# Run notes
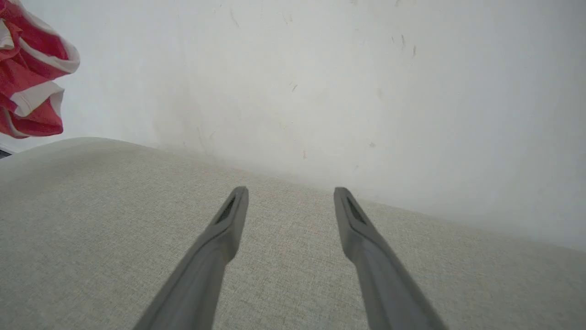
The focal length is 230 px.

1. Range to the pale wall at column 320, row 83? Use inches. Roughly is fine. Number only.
15
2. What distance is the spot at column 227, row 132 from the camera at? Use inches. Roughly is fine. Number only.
20
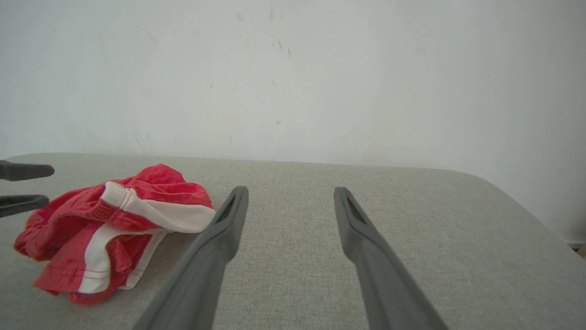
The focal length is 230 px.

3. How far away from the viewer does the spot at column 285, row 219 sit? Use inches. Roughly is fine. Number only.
11
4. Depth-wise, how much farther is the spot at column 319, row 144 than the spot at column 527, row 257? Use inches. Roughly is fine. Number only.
13
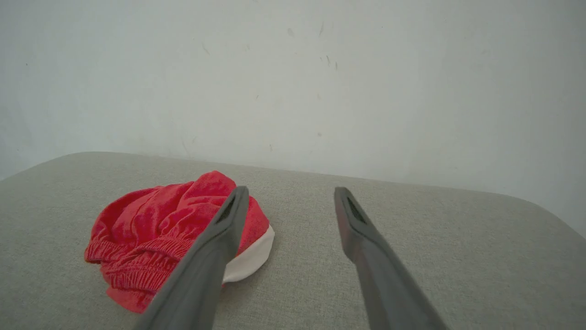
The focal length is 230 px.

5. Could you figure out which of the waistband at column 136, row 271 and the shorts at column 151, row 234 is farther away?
shorts
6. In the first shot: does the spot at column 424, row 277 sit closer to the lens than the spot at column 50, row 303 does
No.
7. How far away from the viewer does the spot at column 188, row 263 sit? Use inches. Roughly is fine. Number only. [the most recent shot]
3
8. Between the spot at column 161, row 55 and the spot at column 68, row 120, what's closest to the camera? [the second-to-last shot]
spot at column 161, row 55
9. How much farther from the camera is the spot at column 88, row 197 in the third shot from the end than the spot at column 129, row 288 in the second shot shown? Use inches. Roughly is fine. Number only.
3
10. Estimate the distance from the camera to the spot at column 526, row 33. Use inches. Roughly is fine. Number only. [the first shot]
10
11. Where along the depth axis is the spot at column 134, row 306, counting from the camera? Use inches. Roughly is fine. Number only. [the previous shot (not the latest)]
7
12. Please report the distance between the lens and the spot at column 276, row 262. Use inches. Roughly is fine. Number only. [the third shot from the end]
8
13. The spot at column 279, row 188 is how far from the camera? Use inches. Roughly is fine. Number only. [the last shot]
15
